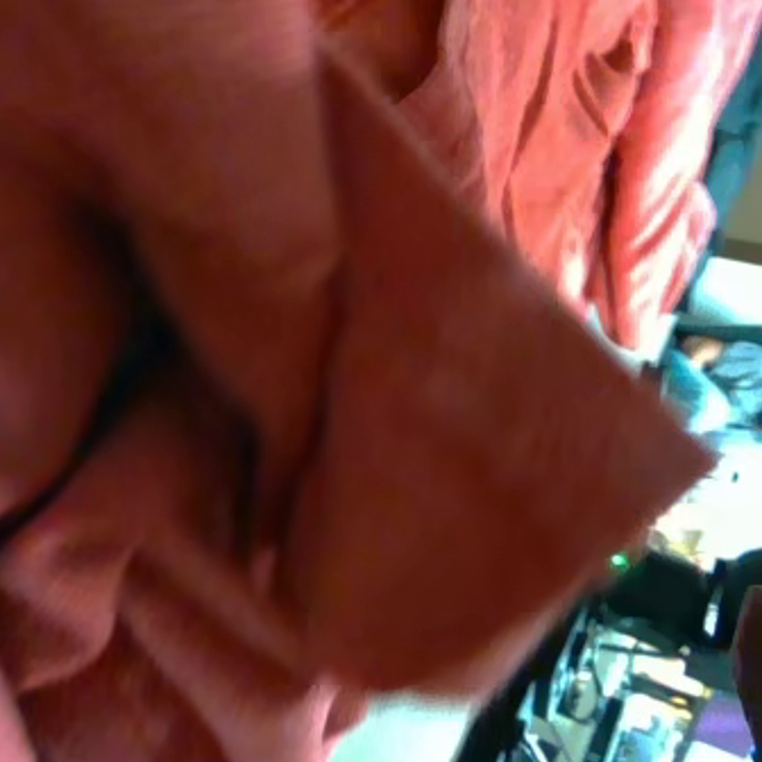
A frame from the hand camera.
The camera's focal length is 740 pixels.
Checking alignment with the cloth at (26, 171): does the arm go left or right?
left

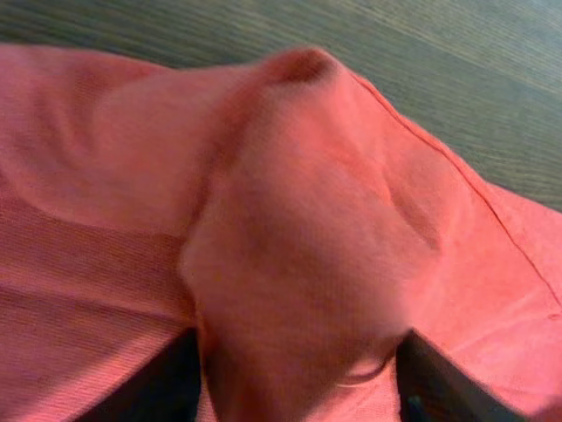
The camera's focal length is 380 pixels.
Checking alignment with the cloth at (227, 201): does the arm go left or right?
left

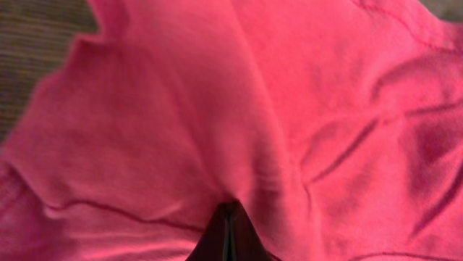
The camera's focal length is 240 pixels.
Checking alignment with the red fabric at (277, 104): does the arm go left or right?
right

